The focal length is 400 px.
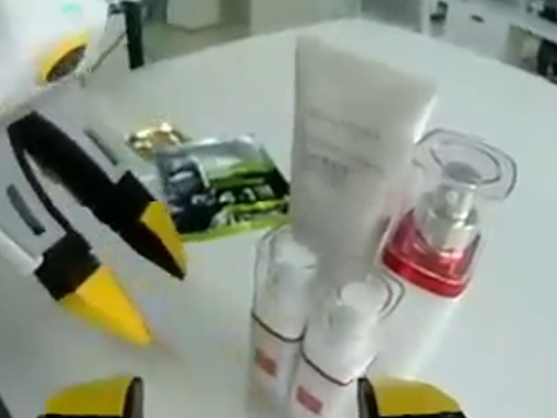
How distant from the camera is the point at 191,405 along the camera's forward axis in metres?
0.217

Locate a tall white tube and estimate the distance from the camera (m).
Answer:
(356, 135), 0.150 m

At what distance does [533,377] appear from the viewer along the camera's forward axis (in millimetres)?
235

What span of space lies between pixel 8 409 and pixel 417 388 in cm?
24.2

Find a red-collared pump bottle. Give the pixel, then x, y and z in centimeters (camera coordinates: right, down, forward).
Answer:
(443, 230), at (6.1, 0.8, 13.9)

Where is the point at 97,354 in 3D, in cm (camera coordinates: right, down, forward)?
(-11.8, 9.7, 23.6)

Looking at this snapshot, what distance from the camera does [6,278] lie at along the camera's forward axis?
0.275m

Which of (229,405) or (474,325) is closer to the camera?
(229,405)

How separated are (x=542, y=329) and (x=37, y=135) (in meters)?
0.380

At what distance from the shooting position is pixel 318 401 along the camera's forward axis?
0.560 ft

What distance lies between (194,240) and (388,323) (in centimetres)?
21.2

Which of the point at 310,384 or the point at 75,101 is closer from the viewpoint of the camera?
the point at 310,384

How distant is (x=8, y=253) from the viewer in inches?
5.86

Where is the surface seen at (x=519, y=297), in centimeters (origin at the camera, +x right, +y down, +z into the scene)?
(20.8, 7.6, 29.6)

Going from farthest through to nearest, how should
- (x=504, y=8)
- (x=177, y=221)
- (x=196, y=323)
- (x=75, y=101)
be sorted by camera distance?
(x=504, y=8) → (x=177, y=221) → (x=196, y=323) → (x=75, y=101)

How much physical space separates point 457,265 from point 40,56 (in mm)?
176

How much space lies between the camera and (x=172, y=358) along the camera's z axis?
0.242 m

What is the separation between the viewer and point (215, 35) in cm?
334.6

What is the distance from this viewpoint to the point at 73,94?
7.93 inches
